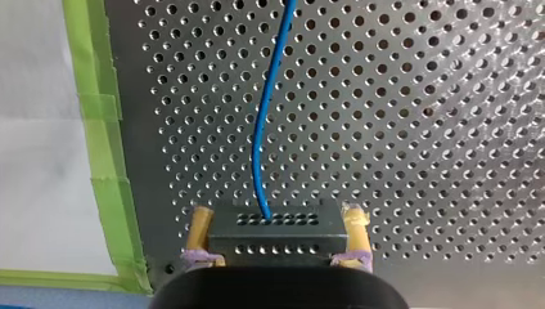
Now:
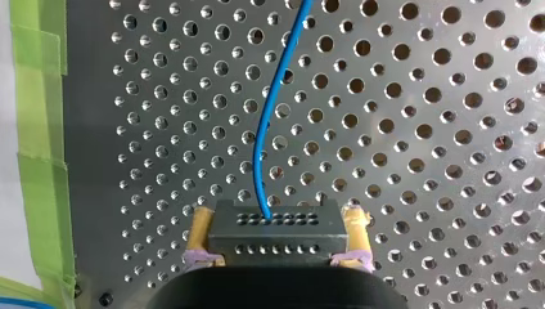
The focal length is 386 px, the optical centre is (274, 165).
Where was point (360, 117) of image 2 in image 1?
[318, 113]
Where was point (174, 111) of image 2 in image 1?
[199, 130]
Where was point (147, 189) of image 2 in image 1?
[188, 185]
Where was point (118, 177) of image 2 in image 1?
[168, 180]
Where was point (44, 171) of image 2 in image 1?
[112, 188]
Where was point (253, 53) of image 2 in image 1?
[246, 85]
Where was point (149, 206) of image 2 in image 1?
[192, 196]
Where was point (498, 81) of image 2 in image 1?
[392, 79]
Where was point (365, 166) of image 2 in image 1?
[327, 142]
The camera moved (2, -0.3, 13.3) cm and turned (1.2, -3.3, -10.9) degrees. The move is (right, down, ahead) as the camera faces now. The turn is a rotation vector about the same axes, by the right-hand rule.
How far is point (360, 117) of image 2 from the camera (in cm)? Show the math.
Match in image 1: (318, 113)
Lens distortion: small
Without the rotation = (318, 113) rotated by (-1.2, 3.3, 10.9) degrees = (349, 132)
Disparity in y = 132 − 117 = 15 px
Pixels from centre = 132 − 165 = -33 px
Depth = (focal length × move down − pixels from centre × move ahead) ÷ disparity = (386 × (-0.3) − (-33) × 13.3) ÷ 15 = (-115.8 − (-438.9)) ÷ 15 = 323.1 ÷ 15 = 21.5 cm
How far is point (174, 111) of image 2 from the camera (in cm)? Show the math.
Match in image 1: (199, 130)
Lens distortion: small
Without the rotation = (199, 130) rotated by (-1.2, 3.3, 10.9) degrees = (229, 127)
Disparity in x = 229 − 174 = 55 px
Pixels from centre = 229 − 274 = -45 px
Depth = (focal length × move right − pixels from centre × move ahead) ÷ disparity = (386 × 2 − (-45) × 13.3) ÷ 55 = (772 − (-598.5)) ÷ 55 = 1370.5 ÷ 55 = 24.9 cm
